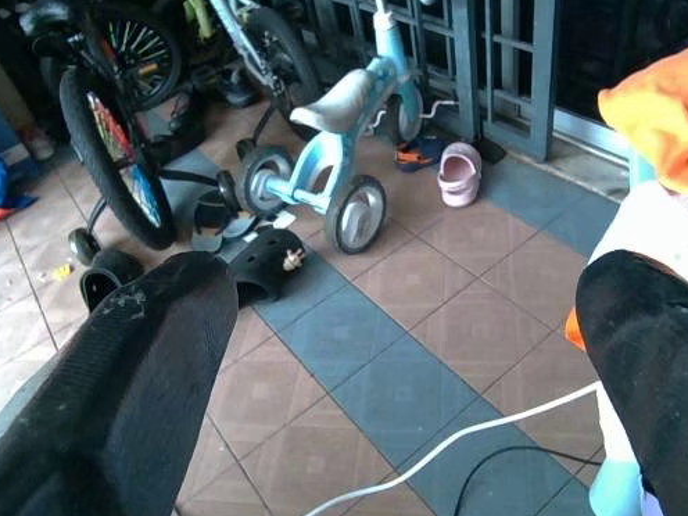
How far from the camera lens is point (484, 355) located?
3.252 feet

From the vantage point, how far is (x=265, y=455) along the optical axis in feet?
3.17

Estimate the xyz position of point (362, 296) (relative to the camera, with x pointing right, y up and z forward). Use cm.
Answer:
(3.9, -7.6, 114.9)

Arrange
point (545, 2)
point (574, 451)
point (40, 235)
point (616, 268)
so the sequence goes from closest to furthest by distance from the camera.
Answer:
point (616, 268)
point (574, 451)
point (545, 2)
point (40, 235)

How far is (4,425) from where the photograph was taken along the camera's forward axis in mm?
62

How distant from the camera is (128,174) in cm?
133.6

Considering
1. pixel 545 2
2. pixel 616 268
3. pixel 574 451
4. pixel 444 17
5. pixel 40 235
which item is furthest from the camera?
pixel 40 235

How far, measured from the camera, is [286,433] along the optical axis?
38.81 inches

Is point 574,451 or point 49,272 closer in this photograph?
point 574,451

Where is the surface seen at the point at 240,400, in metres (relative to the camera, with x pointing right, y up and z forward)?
(-0.188, -0.260, 1.055)

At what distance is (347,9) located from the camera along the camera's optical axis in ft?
5.27

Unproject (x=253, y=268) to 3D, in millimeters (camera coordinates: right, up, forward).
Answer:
(-182, -20, 1156)

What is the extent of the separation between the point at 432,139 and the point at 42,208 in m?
1.09

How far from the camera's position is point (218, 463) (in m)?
0.98

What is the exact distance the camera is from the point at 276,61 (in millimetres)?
1432

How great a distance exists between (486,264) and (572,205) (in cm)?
24.1

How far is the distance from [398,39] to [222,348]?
129.0 cm

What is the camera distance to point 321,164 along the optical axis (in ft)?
4.24

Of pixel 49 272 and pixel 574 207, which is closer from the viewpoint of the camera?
pixel 574 207

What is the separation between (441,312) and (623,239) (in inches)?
28.89

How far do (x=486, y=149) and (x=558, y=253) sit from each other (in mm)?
367

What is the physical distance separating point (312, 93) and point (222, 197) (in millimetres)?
340
